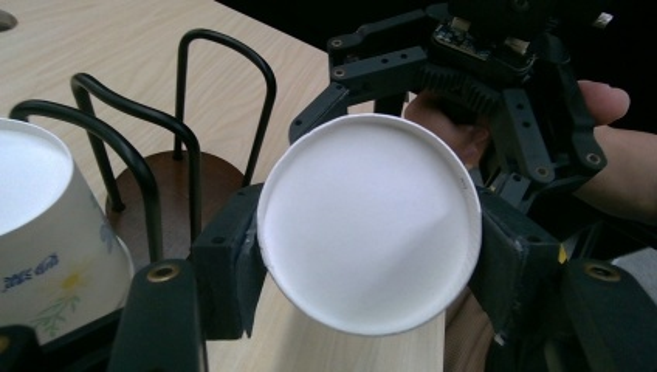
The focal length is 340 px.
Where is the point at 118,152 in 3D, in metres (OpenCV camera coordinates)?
(-0.083, -0.013, 0.132)

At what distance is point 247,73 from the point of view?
0.414 meters

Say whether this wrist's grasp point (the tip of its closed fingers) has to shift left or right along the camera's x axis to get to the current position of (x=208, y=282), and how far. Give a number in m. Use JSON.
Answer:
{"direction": "left", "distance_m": 0.035}

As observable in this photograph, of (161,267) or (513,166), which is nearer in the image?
(161,267)

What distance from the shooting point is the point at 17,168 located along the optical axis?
10.8 cm

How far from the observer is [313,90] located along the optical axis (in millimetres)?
437

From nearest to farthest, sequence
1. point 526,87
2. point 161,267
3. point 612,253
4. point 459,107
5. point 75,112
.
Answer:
point 161,267
point 75,112
point 526,87
point 459,107
point 612,253

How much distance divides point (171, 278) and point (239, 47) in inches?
7.00

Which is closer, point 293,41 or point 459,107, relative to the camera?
point 459,107

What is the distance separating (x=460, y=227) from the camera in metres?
0.081

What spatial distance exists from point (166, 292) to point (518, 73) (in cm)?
15.9

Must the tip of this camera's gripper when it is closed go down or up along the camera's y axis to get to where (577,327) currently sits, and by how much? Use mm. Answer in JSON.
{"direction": "down", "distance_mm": 18}

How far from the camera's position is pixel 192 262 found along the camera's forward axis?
6.9cm

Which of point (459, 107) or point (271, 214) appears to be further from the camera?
point (459, 107)

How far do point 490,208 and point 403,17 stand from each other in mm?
126

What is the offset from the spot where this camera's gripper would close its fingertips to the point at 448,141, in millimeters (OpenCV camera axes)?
(57, -31, 76)

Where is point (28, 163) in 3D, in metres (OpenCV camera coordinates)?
(-0.098, -0.007, 0.110)

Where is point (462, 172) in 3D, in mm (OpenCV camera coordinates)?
(33, -3, 81)

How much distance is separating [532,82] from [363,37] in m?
0.083

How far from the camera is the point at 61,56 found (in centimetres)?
33.0

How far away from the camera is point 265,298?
0.241 meters

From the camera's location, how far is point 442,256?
80 mm

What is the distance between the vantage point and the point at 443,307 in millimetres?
75

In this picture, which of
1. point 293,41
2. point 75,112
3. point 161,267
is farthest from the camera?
point 293,41

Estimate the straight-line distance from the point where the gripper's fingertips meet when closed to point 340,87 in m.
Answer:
0.072

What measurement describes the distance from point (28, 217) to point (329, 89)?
0.398 feet
